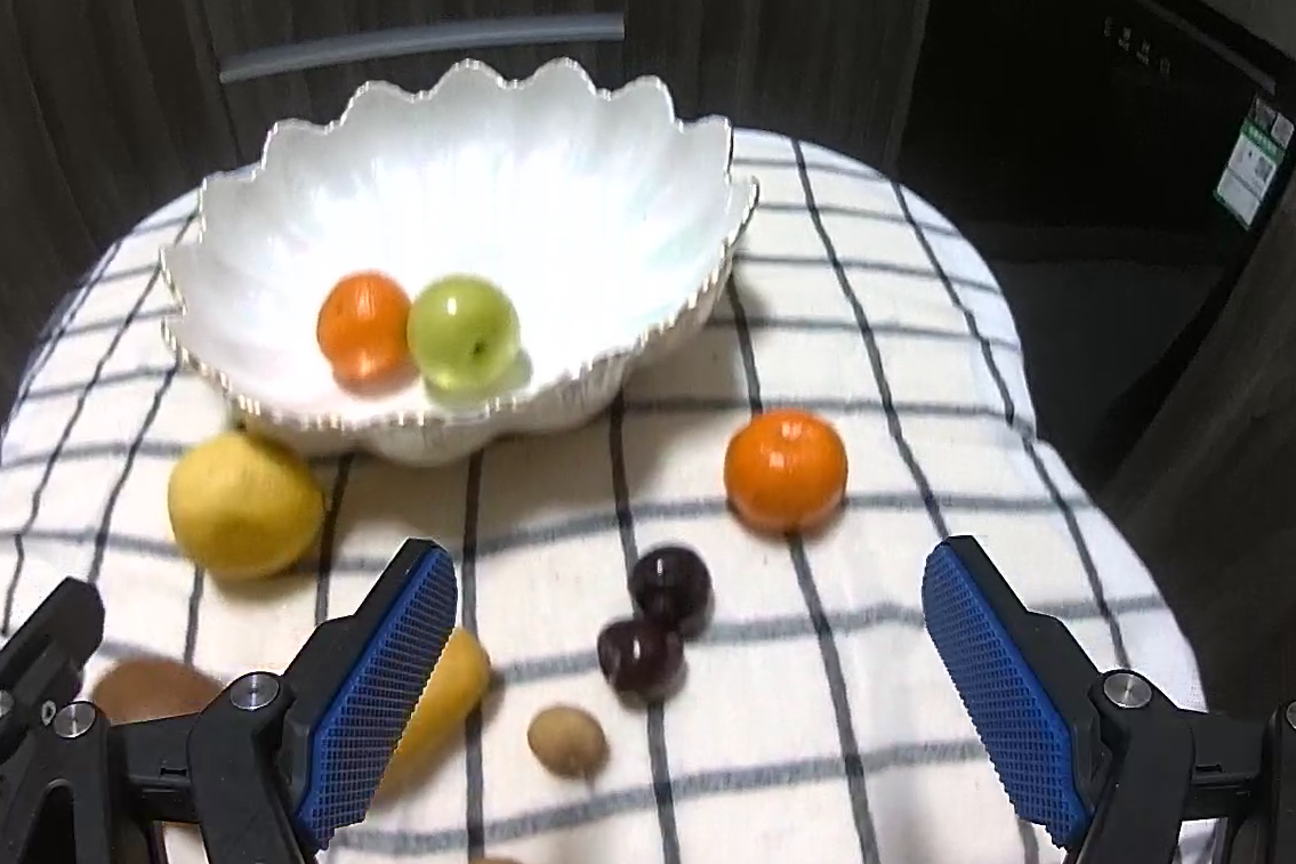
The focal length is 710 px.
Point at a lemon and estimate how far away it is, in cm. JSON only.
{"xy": [246, 505], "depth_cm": 20.4}
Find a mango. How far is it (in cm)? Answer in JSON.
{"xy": [449, 692], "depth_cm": 18.5}
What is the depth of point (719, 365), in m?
0.325
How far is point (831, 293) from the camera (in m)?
0.364
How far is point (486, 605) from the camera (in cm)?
23.5
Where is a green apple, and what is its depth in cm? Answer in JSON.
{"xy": [461, 331], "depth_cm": 27.2}
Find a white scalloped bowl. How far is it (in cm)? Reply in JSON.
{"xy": [246, 231], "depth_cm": 32.1}
